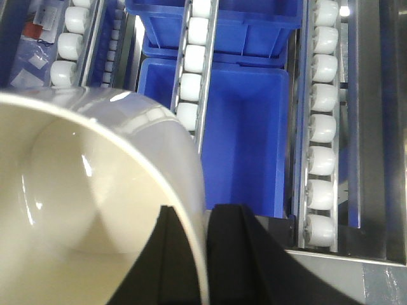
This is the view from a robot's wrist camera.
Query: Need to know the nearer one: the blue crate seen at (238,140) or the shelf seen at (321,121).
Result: shelf
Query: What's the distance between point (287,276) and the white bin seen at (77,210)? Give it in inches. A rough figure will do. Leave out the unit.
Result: 5
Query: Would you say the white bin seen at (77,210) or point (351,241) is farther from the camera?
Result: point (351,241)
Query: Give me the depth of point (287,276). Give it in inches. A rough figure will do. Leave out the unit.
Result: 3
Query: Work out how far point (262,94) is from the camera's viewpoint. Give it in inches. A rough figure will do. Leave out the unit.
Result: 32
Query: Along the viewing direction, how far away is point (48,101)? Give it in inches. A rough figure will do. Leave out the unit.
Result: 3
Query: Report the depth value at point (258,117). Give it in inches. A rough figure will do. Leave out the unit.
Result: 34
